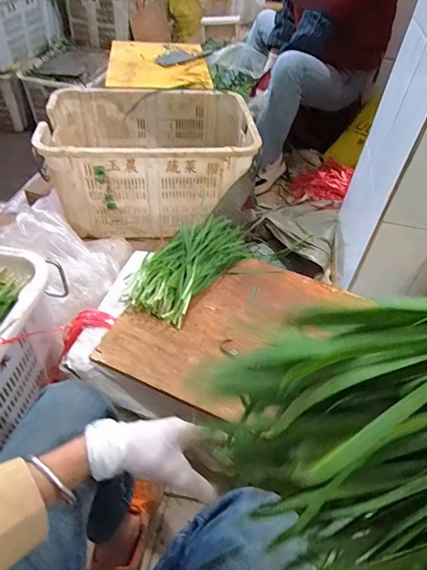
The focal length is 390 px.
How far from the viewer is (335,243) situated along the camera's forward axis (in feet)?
4.158

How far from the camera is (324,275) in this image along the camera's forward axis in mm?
1250

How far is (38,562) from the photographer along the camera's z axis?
15.46 inches

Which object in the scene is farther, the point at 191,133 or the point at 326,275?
the point at 191,133

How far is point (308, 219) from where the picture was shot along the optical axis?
4.591ft

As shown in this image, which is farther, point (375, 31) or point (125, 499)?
point (375, 31)

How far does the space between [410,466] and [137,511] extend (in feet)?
2.071

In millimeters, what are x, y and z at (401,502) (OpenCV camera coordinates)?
(120, 139, 248)

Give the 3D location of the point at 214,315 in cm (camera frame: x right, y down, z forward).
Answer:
(0.2, 6.5, 82.4)

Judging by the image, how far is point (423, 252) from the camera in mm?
860

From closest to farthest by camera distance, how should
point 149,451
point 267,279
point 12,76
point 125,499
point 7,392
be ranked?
1. point 149,451
2. point 125,499
3. point 7,392
4. point 267,279
5. point 12,76

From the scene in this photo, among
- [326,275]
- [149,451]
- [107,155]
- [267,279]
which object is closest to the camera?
[149,451]

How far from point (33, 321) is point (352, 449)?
2.440 ft

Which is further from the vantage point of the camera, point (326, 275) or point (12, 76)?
point (12, 76)

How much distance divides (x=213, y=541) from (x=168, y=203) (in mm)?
1020

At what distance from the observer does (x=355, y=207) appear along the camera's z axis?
111.1cm

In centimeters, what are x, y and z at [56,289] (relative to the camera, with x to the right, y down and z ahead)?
(-35.7, 1.0, 88.2)

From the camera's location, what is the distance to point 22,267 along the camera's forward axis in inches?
30.95

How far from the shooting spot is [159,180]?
1214 mm

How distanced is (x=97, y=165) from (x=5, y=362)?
656 millimetres

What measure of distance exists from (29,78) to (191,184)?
5.507 feet

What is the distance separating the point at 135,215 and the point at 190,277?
60.4 centimetres

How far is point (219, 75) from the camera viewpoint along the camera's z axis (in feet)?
6.062
